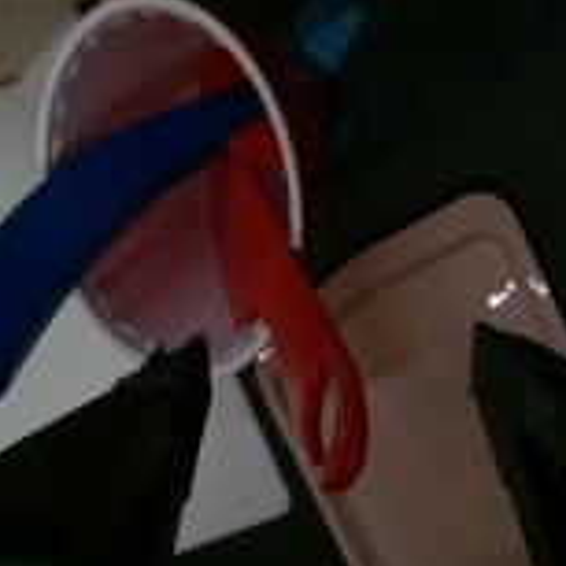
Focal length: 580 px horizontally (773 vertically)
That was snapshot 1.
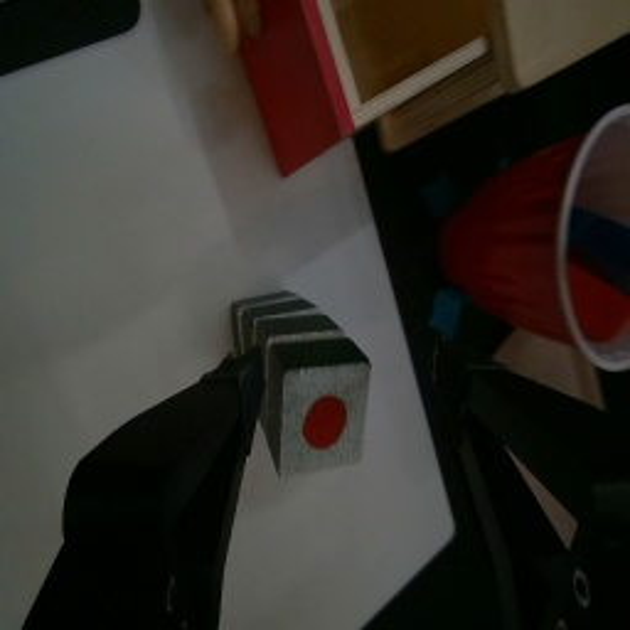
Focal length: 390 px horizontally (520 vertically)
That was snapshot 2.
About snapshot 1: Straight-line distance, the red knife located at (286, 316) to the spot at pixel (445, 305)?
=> About 141 mm
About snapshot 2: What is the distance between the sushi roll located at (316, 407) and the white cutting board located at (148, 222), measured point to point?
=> About 126 mm
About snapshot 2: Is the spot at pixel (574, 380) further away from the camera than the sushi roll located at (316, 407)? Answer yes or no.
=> Yes
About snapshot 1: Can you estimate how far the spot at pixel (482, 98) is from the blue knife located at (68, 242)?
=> About 177 mm
